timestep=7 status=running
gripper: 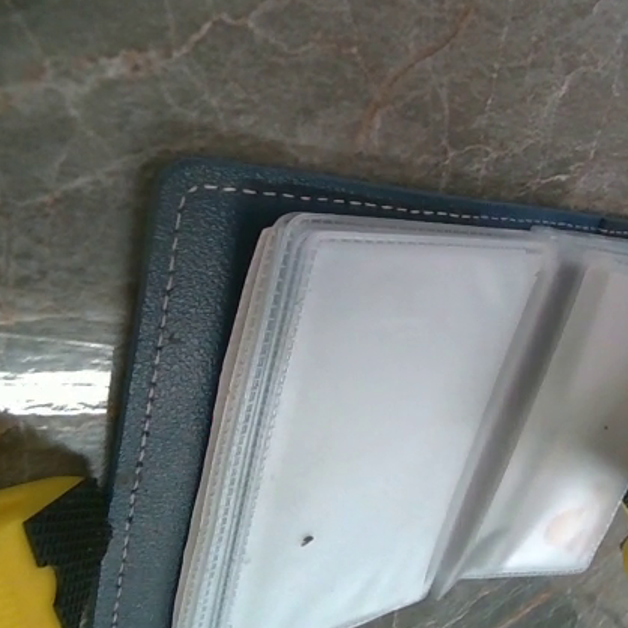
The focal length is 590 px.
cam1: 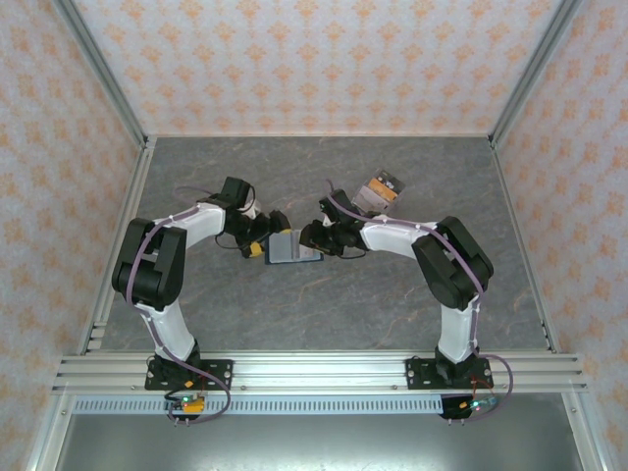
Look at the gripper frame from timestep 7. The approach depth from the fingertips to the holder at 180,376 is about 0.006 m.
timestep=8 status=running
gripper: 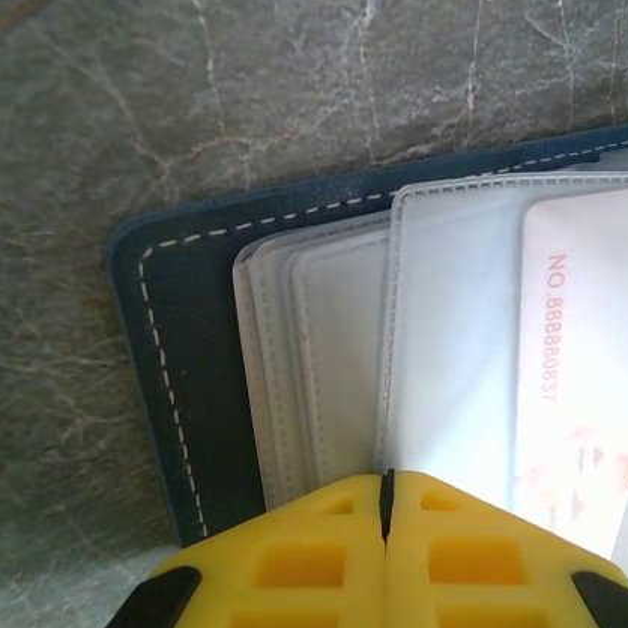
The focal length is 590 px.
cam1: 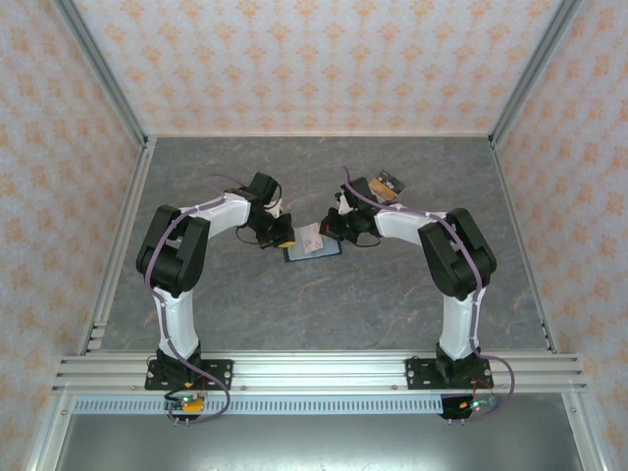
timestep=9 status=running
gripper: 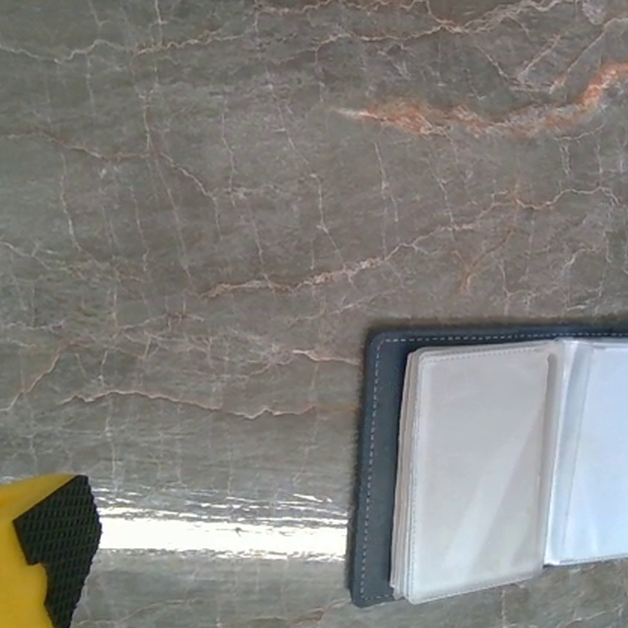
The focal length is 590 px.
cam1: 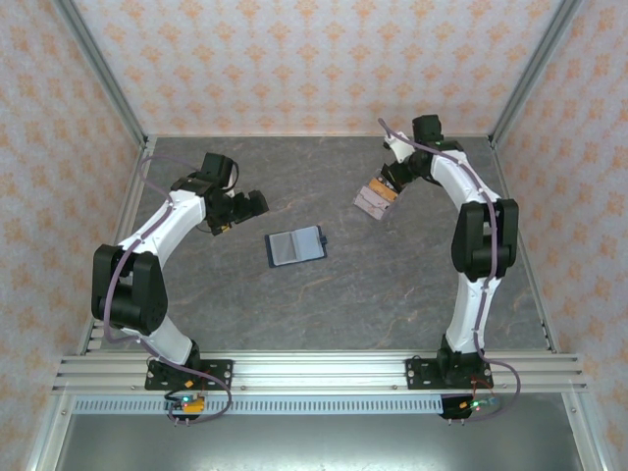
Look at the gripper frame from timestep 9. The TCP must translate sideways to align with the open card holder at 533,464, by 0.057 m right.
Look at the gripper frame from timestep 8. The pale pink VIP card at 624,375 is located 0.047 m from the end effector's fingertips.
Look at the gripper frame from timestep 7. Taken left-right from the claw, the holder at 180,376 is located 0.031 m left.
